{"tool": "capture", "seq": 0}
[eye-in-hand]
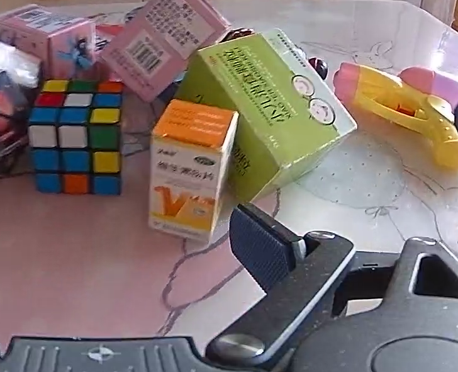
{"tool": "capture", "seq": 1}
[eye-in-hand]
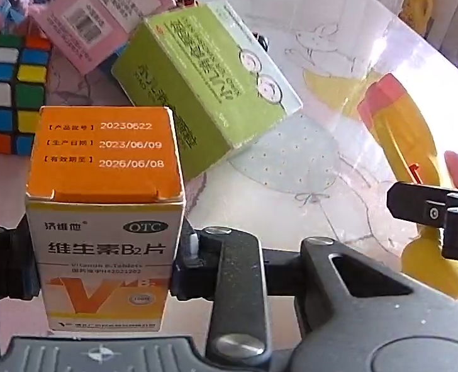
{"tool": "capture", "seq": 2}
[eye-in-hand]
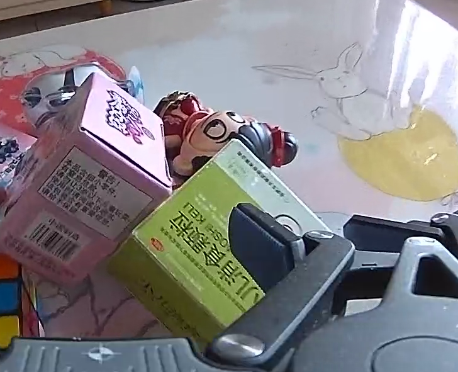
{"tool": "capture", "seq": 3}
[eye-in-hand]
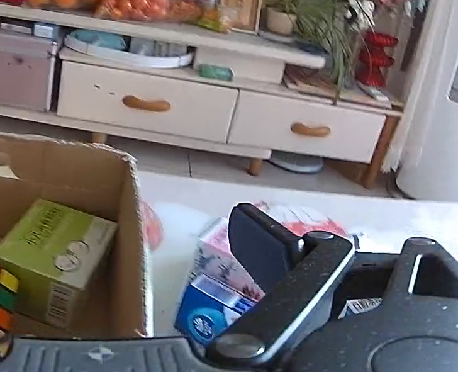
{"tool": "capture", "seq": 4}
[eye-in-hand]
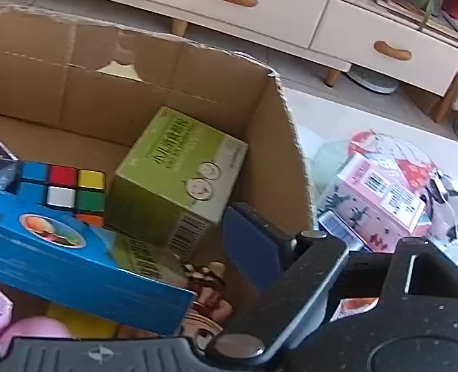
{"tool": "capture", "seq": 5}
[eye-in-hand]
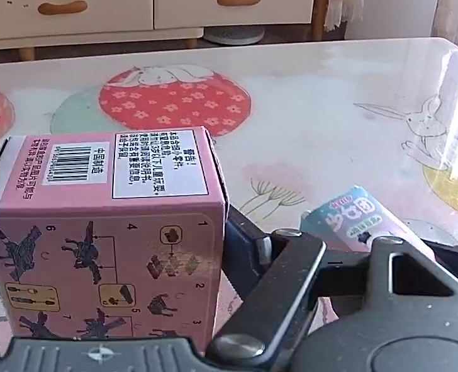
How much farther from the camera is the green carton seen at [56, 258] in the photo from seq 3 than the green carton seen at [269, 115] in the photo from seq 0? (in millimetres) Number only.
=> 56
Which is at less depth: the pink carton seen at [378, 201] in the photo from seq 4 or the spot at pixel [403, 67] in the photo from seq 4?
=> pink carton seen at [378, 201] in the photo from seq 4
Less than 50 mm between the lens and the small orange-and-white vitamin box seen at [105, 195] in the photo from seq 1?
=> No
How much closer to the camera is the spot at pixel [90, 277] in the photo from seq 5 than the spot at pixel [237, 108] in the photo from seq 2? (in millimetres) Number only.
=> 195
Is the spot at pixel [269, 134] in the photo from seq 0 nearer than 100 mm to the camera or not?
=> No
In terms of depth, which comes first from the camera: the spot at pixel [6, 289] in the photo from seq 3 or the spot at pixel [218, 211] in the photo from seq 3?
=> spot at pixel [6, 289] in the photo from seq 3
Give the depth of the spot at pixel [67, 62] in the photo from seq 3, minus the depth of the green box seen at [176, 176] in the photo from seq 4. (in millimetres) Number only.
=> 924
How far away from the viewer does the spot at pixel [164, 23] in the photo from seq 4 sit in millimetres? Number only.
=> 1312
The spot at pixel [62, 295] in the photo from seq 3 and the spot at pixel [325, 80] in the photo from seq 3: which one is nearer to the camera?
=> spot at pixel [62, 295] in the photo from seq 3
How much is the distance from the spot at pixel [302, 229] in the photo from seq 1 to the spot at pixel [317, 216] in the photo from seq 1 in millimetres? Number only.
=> 14
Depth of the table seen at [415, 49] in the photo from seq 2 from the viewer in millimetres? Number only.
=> 380
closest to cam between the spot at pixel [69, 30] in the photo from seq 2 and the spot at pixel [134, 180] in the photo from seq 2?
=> spot at pixel [134, 180] in the photo from seq 2
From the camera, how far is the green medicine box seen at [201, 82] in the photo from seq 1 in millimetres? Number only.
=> 221
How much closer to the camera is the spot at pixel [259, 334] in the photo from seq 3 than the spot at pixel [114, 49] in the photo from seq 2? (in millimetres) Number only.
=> 287
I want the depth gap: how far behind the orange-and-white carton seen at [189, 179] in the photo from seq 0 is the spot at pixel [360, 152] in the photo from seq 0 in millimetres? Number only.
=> 100
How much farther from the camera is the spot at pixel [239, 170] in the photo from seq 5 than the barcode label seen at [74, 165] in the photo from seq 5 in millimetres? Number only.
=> 243
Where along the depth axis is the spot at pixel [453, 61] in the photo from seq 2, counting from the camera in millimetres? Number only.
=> 370
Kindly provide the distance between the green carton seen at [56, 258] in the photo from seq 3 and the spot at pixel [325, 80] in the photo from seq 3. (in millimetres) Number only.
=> 1288
